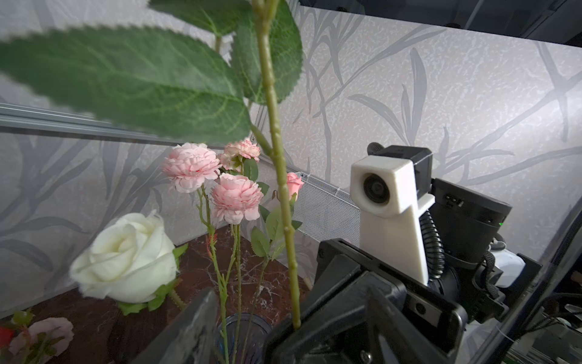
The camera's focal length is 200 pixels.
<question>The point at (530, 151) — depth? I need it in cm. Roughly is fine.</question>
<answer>around 57 cm</answer>
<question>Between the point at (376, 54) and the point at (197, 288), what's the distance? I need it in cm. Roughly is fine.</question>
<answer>around 93 cm</answer>
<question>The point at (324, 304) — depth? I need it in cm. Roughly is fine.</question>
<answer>around 13 cm</answer>
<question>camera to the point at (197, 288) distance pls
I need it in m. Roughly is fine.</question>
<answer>around 0.62 m</answer>
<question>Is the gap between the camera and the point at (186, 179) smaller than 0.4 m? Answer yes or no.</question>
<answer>yes</answer>
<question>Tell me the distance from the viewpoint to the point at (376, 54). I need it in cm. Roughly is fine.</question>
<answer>around 71 cm</answer>
